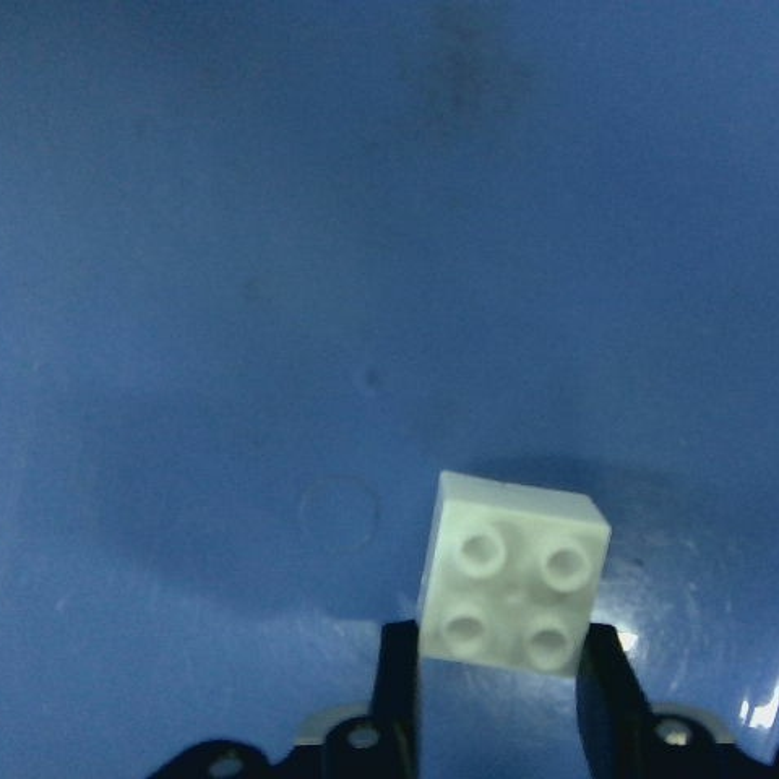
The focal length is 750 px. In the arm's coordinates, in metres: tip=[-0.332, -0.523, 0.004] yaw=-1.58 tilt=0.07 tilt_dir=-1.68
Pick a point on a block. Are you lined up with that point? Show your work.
Block: at (516, 552)
Where the gripper would land: (501, 647)
Offset right in the picture ≈ 0.001 m
Offset up in the picture ≈ 0.029 m
Picture right, in the arm's axes = (cos(yaw), sin(yaw)) = (cos(-1.58), sin(-1.58)) = (-0.009, -1.000)
Picture up, in the arm's axes = (-sin(yaw), cos(yaw)) = (1.000, -0.009)
Move = offset right × picture right + offset up × picture up = 0.001 × (-0.009, -1.000) + 0.029 × (1.000, -0.009) = (0.029, -0.001) m
Goal = tip + move = (-0.332, -0.523) + (0.029, -0.001) = (-0.303, -0.524) m
Length of the move = √(0.029² + (-0.001)²) = 0.029 m
Lined up (within 0.02 m)? 0.029 ≥ 0.02, so no
